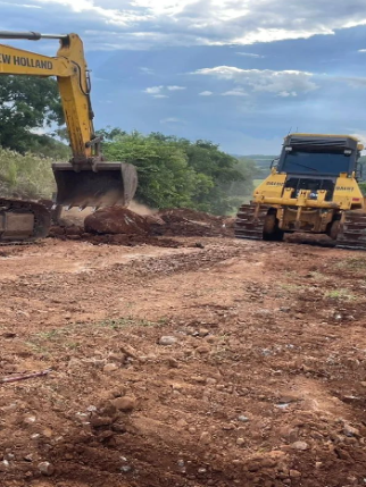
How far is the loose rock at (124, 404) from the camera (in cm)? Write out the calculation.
Endpoints: (111, 403), (136, 403)
Real size ≈ 13.0 cm
Apparent size = 136 - 111 = 25 px
Focal length ≈ 640 px
Distance from the camera = focal length * real size / apparent size = 640 * 13.0 / 25 = 332.8 cm
